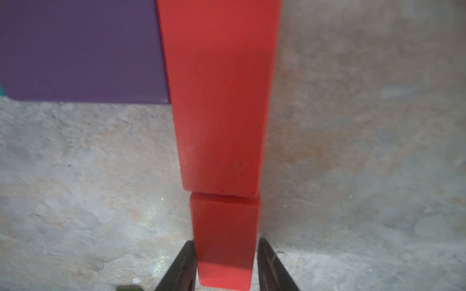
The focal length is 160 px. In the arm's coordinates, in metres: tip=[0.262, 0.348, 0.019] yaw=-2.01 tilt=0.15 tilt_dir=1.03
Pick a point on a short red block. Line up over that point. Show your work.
Short red block: at (225, 218)
Spot straight below the gripper: (227, 245)
Offset right in the image ≈ 0.000 m
Offset up in the image ≈ 0.032 m
Image right, in the arm's axes = (cos(yaw), sin(yaw)) = (cos(-2.01), sin(-2.01)) = (-0.425, -0.905)
Image up, in the arm's axes = (-sin(yaw), cos(yaw)) = (0.905, -0.425)
Move = offset right · image right + offset up · image up = 0.000 · (-0.425, -0.905) + 0.032 · (0.905, -0.425) = (0.029, -0.014) m
New position = tip + move = (0.262, 0.348) + (0.029, -0.014) = (0.291, 0.334) m
Length of the move = √(0.029² + (-0.014)²) = 0.032 m
Lined up before the move (within 0.02 m)? 0.032 ≥ 0.02, so no
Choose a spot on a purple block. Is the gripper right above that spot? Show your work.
Purple block: at (80, 50)
Spot straight below the gripper: (227, 245)
Offset right in the image ≈ -0.041 m
Offset up in the image ≈ 0.091 m
Image right, in the arm's axes = (cos(yaw), sin(yaw)) = (cos(-2.01), sin(-2.01)) = (-0.425, -0.905)
Image up, in the arm's axes = (-sin(yaw), cos(yaw)) = (0.905, -0.425)
Move = offset right · image right + offset up · image up = -0.041 · (-0.425, -0.905) + 0.091 · (0.905, -0.425) = (0.100, -0.002) m
New position = tip + move = (0.262, 0.348) + (0.100, -0.002) = (0.362, 0.346) m
Length of the move = √(0.100² + (-0.002)²) = 0.100 m
Lined up (within 0.02 m)? 0.100 ≥ 0.02, so no
